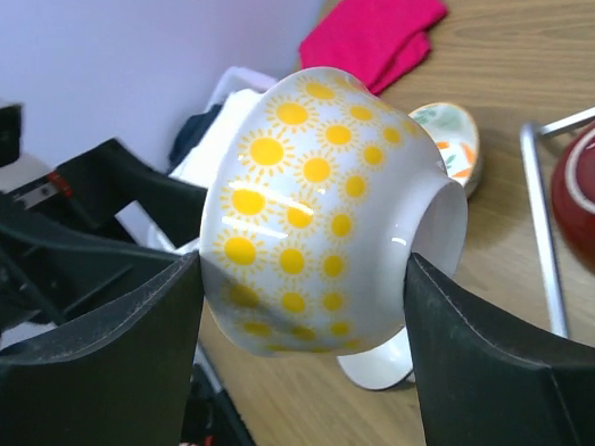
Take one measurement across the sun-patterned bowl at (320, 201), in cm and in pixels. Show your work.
True size ≈ 9.6 cm
Edges: (281, 356), (383, 102)
Size in the image = √((383 - 281)² + (356 - 102)²) = 274 px
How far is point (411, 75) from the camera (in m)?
0.562
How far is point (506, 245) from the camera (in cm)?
39.2
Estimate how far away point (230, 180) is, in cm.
13.5
